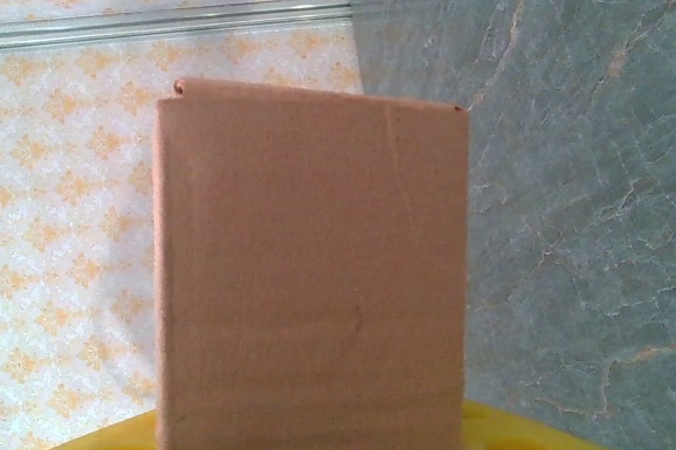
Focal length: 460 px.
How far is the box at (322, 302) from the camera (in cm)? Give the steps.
Real span ~ 4.2 cm
Endpoints: (158, 302), (464, 302)
Span in pixels = 464 - 158 = 306 px
Depth = focal length * real span / span in pixels = 460 * 4.2 / 306 = 6.3 cm
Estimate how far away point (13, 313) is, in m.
0.766
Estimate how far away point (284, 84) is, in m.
0.827
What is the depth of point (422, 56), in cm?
54.2
